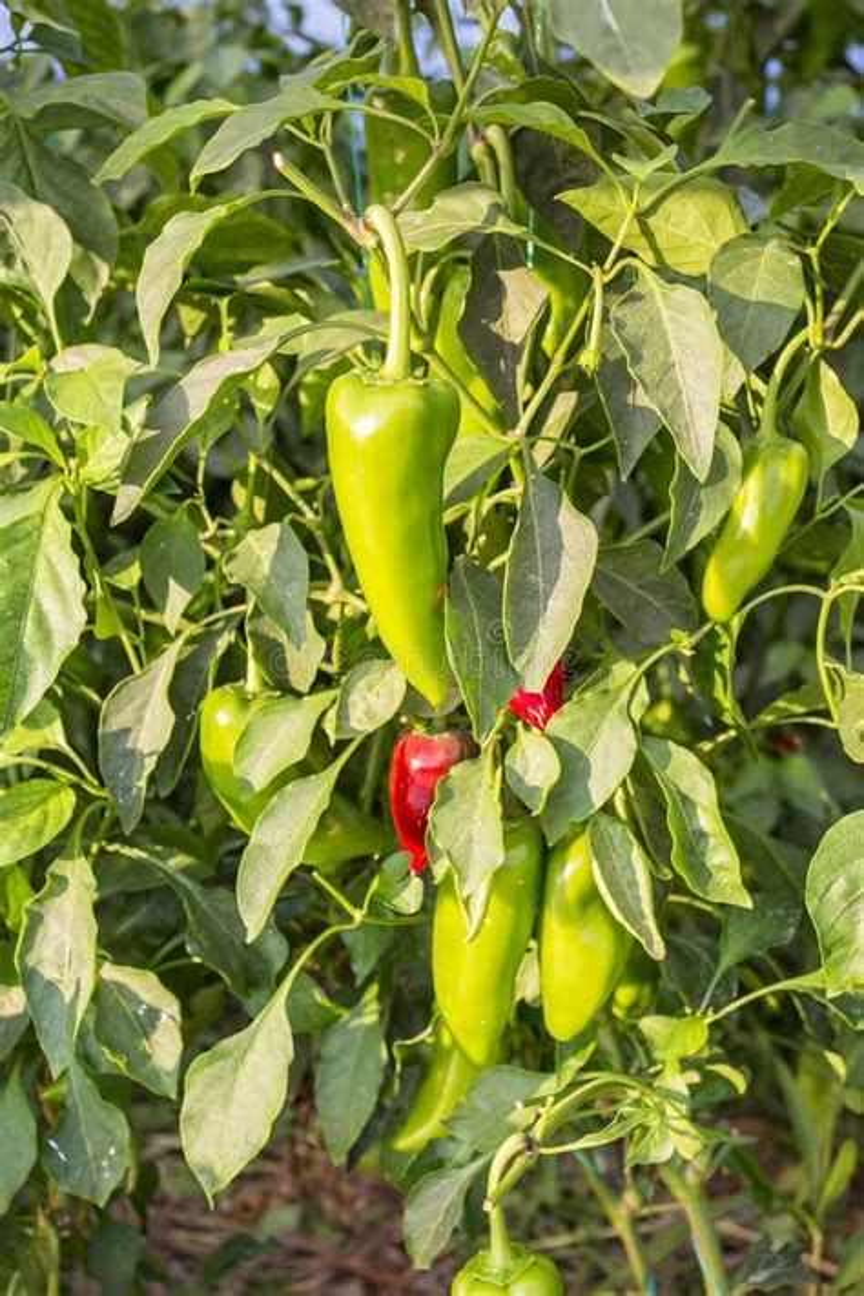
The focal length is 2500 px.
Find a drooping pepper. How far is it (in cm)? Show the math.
Location: (396, 487)
Endpoints: (374, 206), (436, 706)
Size in pixels = √((436 - 374)² + (706 - 206)²) = 504 px
True size ≈ 16.6 cm
Depth = focal length × true size / size in pixels = 2500 × 16.6 / 504 = 82.3 cm
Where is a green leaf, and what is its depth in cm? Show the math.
Location: (545, 578)
Endpoints: (534, 691), (555, 483)
Size in pixels = √((555 - 534)² + (691 - 483)²) = 209 px
True size ≈ 6.9 cm
Depth = focal length × true size / size in pixels = 2500 × 6.9 / 209 = 82.5 cm
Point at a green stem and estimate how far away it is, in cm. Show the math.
Location: (396, 292)
Endpoints: (383, 206), (401, 381)
Size in pixels = √((401 - 383)² + (381 - 206)²) = 176 px
True size ≈ 5.7 cm
Depth = focal length × true size / size in pixels = 2500 × 5.7 / 176 = 81.0 cm
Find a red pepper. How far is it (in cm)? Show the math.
Location: (420, 784)
Endpoints: (412, 872), (432, 733)
Size in pixels = √((432 - 412)² + (872 - 733)²) = 140 px
True size ≈ 5.1 cm
Depth = focal length × true size / size in pixels = 2500 × 5.1 / 140 = 91.1 cm
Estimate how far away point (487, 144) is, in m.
0.924
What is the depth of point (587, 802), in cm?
84.5
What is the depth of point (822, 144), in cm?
83.2
